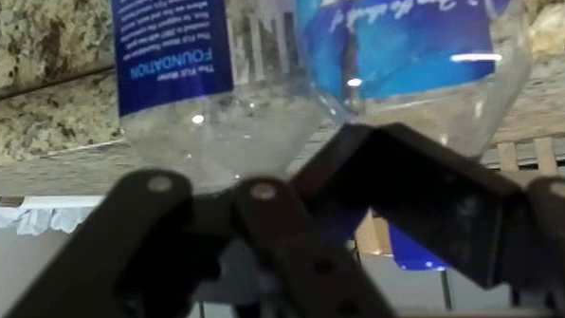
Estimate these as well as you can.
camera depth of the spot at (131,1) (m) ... 0.224
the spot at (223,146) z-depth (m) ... 0.222
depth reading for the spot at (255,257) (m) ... 0.109
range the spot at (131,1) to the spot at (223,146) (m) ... 0.057
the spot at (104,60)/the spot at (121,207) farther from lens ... spot at (104,60)
